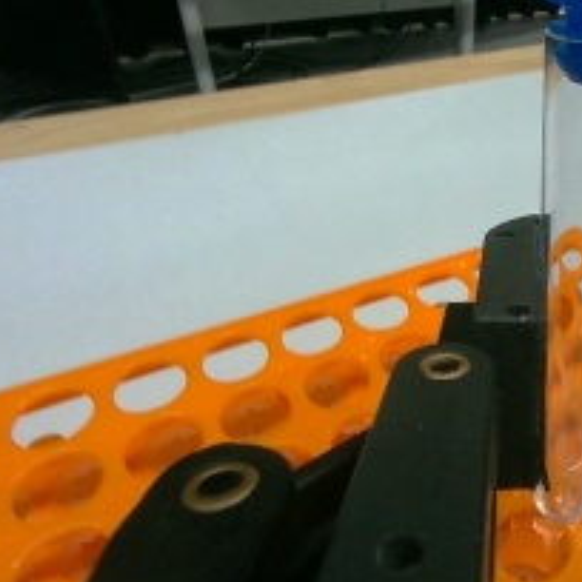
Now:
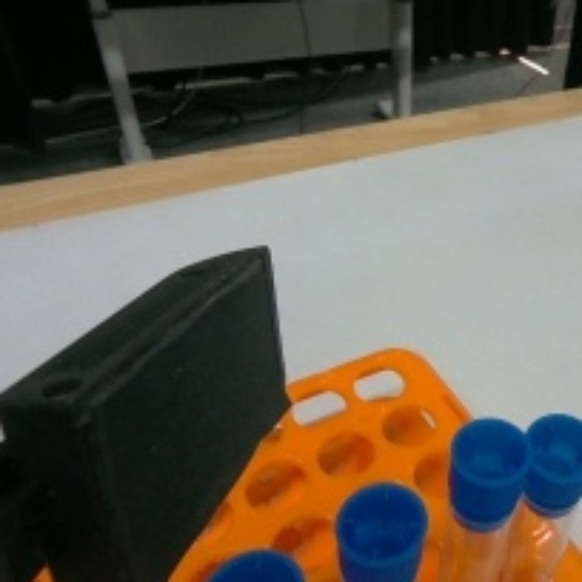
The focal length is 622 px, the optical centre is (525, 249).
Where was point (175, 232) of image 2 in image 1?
[307, 141]
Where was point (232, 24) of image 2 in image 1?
out of view
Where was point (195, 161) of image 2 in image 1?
[308, 84]
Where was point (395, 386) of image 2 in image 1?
hidden
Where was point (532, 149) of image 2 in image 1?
out of view
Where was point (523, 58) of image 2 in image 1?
out of view
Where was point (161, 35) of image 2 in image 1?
out of view
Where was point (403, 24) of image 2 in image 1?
out of view
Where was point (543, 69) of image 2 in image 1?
out of view
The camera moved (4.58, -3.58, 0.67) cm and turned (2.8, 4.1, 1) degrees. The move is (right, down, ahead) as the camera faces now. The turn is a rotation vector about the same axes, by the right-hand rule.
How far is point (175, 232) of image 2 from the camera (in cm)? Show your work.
Same point in image 1: (307, 141)
Lens distortion: small
With the camera's turn undone = (307, 141) rotated by (-2.8, -4.1, -1) degrees = (256, 174)
Disparity in x = 256 - 175 = 81 px
Pixels from centre = 256 - 525 = -269 px
Depth = (focal length * move right - pixels from centre * move ahead) / disparity = (622 * 4.58 - (-269) * 0.67) / 81 = (2848.76 - (-180.23)) / 81 = 3028.99 / 81 = 37.4 cm
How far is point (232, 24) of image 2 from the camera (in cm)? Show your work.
Same point in image 1: out of view, so can't triangulate
Depth by eye: about 159.0 cm
